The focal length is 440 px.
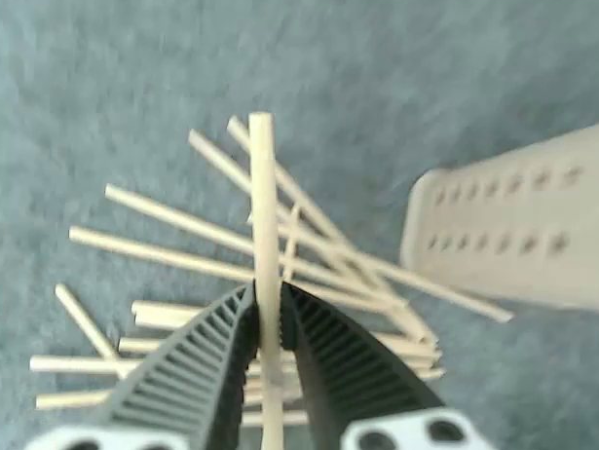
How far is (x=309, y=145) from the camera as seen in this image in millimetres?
280

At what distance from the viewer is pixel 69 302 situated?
248 millimetres

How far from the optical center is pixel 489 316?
0.998ft

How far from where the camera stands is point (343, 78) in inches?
11.20

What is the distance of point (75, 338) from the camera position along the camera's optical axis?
250 mm

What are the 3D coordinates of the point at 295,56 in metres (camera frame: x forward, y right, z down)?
(0.278, -0.002, -0.106)

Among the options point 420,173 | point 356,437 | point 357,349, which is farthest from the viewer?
point 420,173

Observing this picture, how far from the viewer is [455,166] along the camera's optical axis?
0.300 meters

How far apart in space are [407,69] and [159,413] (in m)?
0.271

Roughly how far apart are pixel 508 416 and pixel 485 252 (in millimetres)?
163

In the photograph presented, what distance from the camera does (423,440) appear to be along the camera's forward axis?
0.072 metres

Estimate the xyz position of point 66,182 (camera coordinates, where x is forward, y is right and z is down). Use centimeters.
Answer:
(25.1, -13.3, -2.4)

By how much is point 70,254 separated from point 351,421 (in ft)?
0.725

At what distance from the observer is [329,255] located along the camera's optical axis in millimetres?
275

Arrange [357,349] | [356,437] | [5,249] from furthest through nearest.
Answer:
[5,249] → [357,349] → [356,437]

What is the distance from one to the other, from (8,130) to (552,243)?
276 millimetres

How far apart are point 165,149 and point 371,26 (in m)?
0.155

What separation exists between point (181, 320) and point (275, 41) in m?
0.180

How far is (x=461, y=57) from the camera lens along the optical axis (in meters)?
0.301

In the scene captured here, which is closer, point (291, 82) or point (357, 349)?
point (357, 349)

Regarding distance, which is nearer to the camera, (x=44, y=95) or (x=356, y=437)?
(x=356, y=437)

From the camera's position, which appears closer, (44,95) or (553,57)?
(44,95)

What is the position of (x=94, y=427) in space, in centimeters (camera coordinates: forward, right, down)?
(7.5, -3.5, 3.5)
